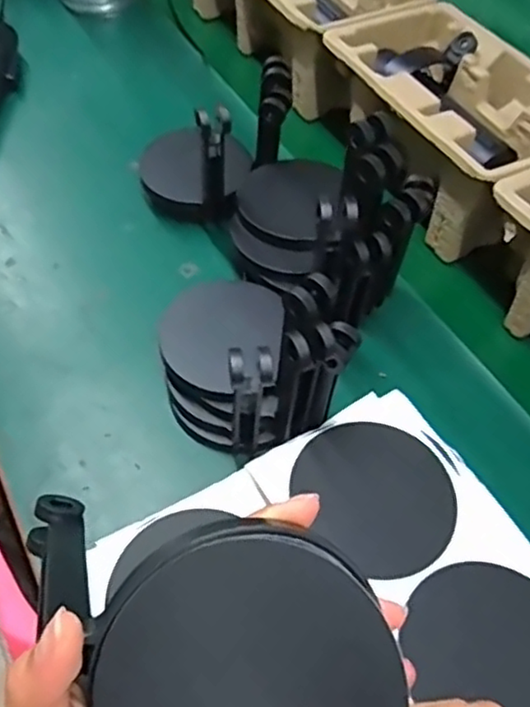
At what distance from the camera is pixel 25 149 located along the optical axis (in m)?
0.617

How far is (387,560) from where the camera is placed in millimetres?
366

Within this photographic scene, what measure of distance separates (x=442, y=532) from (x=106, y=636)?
231 mm

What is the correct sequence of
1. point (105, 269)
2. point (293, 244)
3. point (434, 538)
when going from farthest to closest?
point (105, 269) → point (293, 244) → point (434, 538)

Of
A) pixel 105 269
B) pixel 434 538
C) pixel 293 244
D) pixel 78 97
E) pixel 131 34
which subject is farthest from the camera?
pixel 131 34

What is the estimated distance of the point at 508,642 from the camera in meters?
0.349

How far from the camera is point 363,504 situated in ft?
1.265

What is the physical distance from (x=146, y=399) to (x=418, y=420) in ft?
0.620

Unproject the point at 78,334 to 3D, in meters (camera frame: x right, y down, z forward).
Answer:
(-0.146, -0.015, 0.505)

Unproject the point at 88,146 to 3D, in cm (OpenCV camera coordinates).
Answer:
(-17.3, -20.2, 62.7)

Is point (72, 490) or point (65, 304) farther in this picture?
point (65, 304)

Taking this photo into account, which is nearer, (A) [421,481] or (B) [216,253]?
(A) [421,481]

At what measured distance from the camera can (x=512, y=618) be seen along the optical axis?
355mm

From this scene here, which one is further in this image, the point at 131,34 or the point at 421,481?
the point at 131,34

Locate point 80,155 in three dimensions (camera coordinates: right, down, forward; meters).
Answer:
(-0.178, -0.191, 0.615)

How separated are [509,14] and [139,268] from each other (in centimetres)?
82.9

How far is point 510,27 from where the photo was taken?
1031 millimetres

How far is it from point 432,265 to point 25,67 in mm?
472

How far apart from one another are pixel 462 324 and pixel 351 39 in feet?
0.895

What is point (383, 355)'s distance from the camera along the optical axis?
0.495 m

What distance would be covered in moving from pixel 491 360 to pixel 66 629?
0.444m

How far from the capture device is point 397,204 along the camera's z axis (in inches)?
16.22

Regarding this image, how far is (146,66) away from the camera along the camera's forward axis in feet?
2.343
